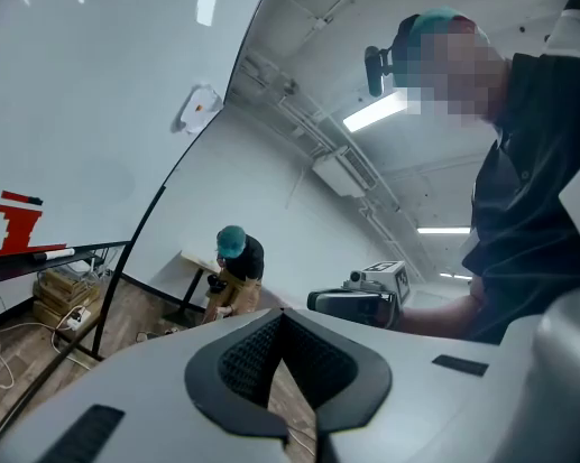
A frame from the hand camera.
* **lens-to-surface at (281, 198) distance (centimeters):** 274
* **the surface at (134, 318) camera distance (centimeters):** 109
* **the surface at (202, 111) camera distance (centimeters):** 59
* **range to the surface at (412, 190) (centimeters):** 287
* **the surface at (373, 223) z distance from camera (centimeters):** 359
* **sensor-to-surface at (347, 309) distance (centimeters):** 22
